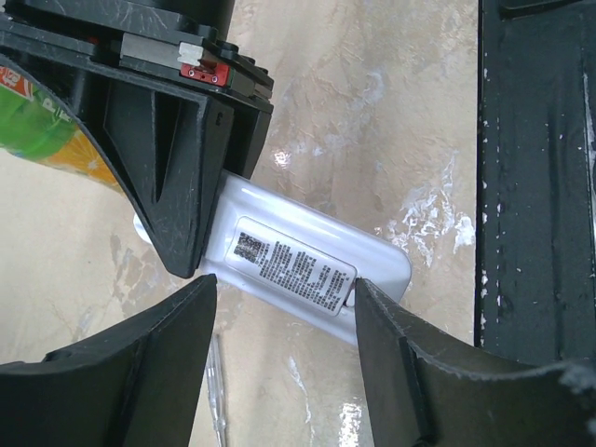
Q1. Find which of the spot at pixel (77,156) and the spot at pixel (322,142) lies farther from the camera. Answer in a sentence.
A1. The more distant is the spot at pixel (322,142).

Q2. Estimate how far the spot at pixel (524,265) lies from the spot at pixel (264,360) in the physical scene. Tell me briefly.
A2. Looks like 0.191 m.

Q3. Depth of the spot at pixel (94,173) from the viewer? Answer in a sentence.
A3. It's about 0.274 m away.

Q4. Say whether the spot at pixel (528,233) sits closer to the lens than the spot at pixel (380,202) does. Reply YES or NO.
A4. YES.

